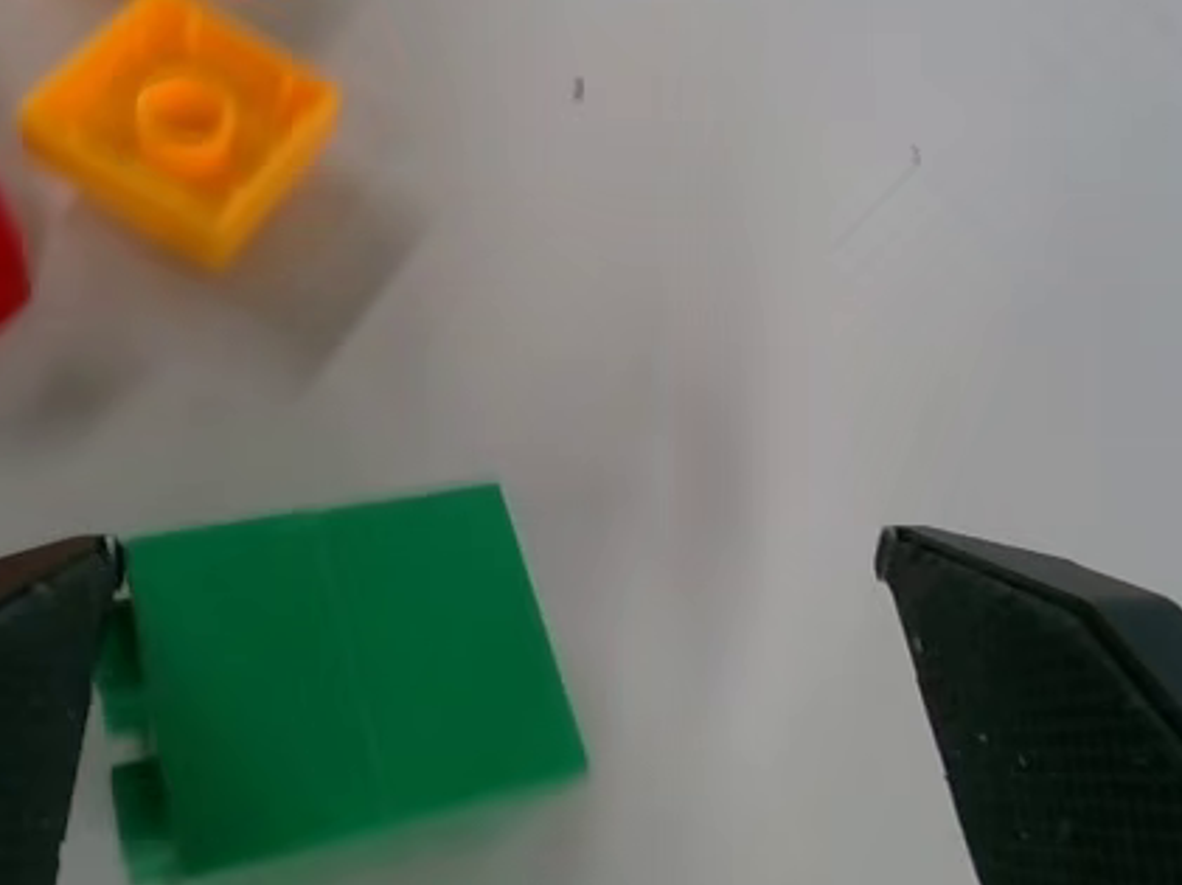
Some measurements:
### Tell me if the green block is wider than 0.062 metres.
No

